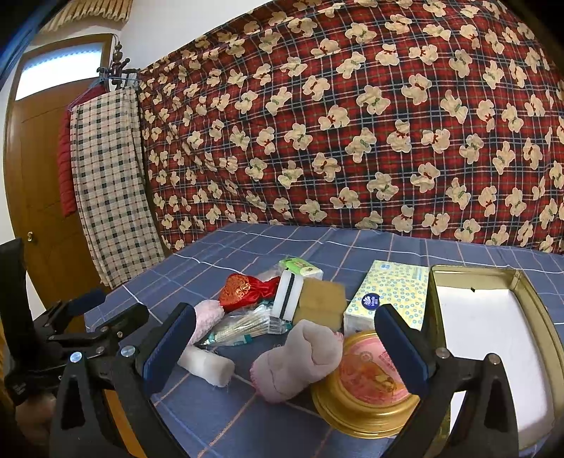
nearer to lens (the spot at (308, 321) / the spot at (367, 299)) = spot at (308, 321)
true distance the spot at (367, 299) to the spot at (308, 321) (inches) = 4.3
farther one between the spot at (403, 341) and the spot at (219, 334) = spot at (219, 334)
